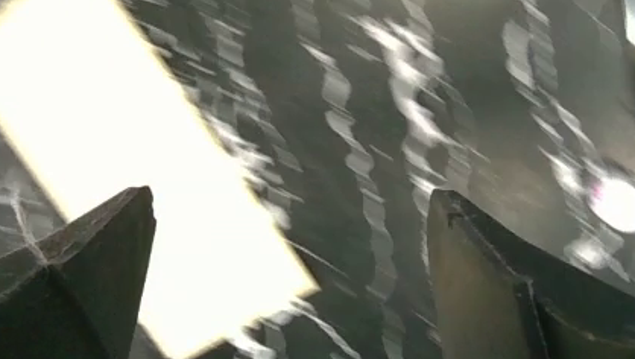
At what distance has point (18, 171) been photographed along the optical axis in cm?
39.6

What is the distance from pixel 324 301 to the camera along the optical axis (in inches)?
14.29

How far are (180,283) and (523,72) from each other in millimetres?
222

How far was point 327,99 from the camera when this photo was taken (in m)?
0.329

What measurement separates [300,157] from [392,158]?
0.048 metres

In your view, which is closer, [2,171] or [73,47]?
[73,47]

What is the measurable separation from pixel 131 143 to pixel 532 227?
8.51 inches

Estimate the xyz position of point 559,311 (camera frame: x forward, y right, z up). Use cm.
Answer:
(7.8, 2.8, -1.5)

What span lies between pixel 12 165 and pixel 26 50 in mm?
72

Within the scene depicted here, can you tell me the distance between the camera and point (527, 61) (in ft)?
0.971

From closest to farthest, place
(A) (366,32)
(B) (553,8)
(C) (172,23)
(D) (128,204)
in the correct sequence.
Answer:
1. (D) (128,204)
2. (B) (553,8)
3. (A) (366,32)
4. (C) (172,23)

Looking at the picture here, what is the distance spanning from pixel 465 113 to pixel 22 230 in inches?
10.93

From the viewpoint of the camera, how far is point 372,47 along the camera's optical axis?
0.315 m

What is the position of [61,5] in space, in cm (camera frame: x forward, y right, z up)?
(35.4, -14.0, 9.5)

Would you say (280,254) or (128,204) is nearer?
(128,204)

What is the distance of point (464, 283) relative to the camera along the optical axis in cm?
11.3

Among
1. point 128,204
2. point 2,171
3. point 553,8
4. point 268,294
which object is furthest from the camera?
point 2,171

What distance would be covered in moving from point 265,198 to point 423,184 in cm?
8.5

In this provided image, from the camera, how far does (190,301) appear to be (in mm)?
386

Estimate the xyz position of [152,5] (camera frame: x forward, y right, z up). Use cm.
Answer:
(34.0, -8.6, 9.1)

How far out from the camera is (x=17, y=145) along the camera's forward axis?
391mm

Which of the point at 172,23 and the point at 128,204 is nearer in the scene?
the point at 128,204

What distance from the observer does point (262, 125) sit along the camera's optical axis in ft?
1.124
